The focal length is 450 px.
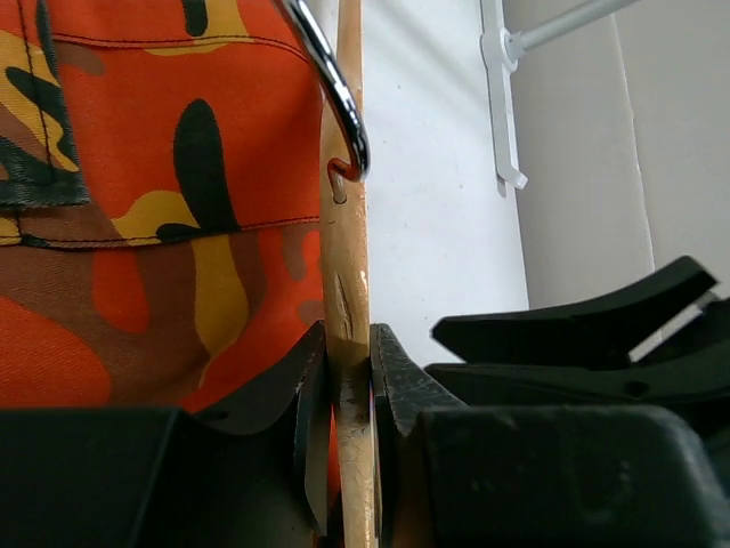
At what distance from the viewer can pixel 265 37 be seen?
0.587 ft

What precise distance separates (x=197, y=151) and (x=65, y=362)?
0.081 m

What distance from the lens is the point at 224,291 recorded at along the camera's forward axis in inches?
5.82

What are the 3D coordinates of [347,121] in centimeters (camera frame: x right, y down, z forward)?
(-0.4, -3.4, 9.6)

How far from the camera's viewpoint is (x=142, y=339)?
12.9 cm

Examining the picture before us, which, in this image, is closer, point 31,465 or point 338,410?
point 31,465

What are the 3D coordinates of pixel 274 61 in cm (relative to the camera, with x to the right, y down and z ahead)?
(-3.8, -8.9, 18.0)

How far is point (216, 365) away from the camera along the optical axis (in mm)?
145

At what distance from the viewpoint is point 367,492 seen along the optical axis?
0.403 feet

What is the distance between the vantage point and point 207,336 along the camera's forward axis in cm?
14.2

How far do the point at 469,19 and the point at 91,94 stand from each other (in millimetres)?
521

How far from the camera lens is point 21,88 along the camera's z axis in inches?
5.02

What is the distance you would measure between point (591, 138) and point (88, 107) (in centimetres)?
61.8

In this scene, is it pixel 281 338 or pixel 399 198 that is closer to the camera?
pixel 281 338

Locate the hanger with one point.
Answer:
(342, 263)

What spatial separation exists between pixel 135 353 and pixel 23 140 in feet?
0.218

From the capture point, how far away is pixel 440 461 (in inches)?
1.23

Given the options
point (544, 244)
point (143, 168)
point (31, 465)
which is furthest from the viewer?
point (544, 244)
